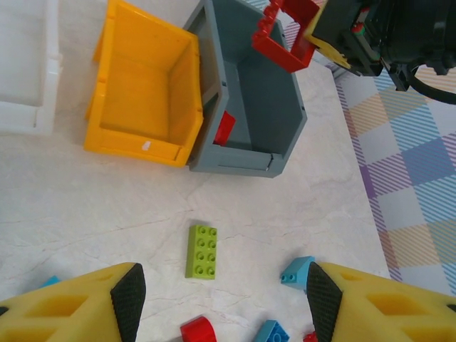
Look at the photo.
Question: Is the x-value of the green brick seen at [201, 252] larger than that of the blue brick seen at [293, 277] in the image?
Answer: No.

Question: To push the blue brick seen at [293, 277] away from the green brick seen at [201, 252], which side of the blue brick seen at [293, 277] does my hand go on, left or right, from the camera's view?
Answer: Left.

